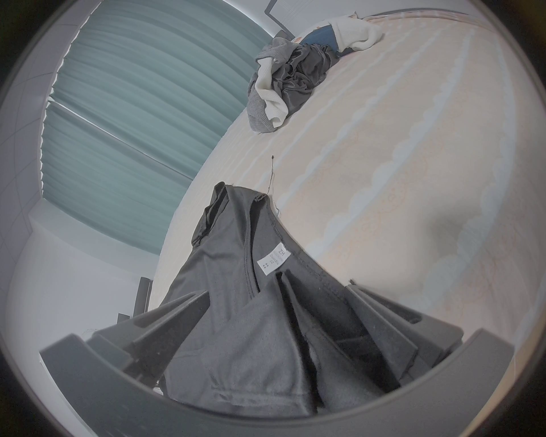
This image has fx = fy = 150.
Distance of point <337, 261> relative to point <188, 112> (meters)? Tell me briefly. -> Taking depth into account, point <188, 112> and point <337, 261> are 1.724 m apart.
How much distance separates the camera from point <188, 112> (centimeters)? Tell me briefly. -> The range from the camera to point <188, 112> is 112.8 cm.
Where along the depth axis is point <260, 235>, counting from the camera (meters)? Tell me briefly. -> The estimated depth of point <260, 235> from the camera is 0.178 m.
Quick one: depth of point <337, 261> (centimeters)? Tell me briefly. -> The depth of point <337, 261> is 10.2 cm.
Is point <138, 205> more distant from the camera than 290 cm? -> Nope
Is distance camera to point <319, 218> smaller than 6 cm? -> Nope
